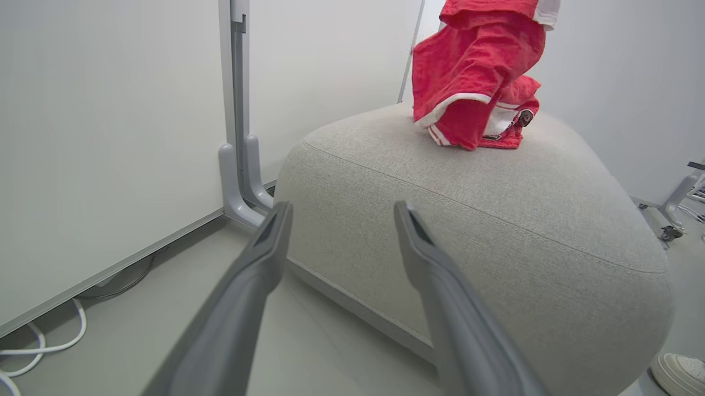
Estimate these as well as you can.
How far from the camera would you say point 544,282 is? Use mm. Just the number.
281
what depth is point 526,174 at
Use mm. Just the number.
364
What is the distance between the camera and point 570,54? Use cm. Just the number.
101.8
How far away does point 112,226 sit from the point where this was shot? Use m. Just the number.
0.444
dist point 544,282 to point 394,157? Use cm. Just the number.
23.2
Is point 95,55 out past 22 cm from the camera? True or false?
true
